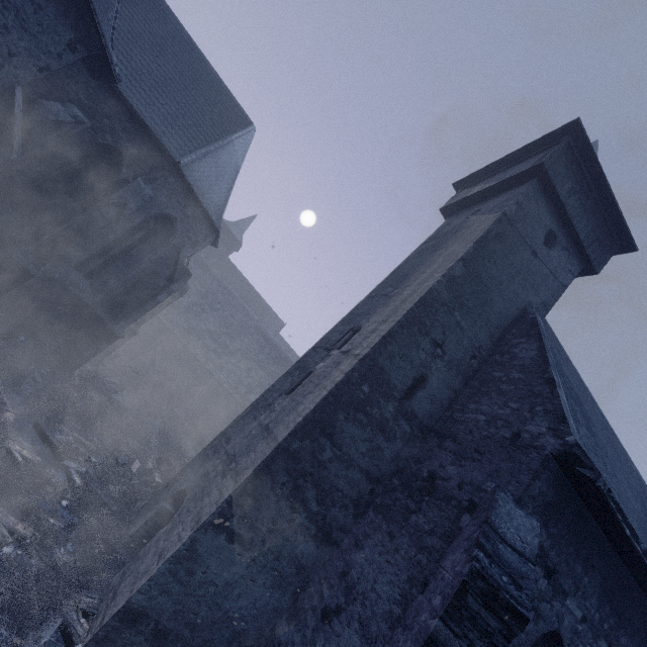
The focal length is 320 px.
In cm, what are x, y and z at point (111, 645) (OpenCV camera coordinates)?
(-327, 496, 499)

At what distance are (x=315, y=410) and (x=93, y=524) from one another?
518 centimetres

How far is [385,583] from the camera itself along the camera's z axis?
5.23m

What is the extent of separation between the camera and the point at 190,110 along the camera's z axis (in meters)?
12.2

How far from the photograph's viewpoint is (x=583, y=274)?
988cm

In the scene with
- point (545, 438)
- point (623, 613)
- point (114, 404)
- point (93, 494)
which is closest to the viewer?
point (545, 438)

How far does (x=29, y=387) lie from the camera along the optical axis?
28.8 feet

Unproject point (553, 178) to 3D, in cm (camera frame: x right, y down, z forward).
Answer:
(624, -394, 878)

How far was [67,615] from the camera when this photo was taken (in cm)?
497

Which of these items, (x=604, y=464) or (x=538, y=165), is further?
(x=538, y=165)

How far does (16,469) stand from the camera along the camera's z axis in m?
6.16

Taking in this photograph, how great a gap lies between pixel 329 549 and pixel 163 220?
1159 cm

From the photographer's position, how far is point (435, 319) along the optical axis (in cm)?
747

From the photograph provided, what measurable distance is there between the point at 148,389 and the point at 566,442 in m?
18.2

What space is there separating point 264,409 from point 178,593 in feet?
12.1

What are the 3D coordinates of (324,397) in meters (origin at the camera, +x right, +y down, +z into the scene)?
(0.01, 1.47, 6.40)

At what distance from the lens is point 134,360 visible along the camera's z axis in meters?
21.0

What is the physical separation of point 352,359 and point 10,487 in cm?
658

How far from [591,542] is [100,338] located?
45.0 feet

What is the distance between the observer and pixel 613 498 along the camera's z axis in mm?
4672

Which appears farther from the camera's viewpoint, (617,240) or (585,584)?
(617,240)

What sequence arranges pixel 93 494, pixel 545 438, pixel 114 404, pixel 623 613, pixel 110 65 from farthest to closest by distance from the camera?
1. pixel 114 404
2. pixel 110 65
3. pixel 93 494
4. pixel 623 613
5. pixel 545 438

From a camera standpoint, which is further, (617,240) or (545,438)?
(617,240)
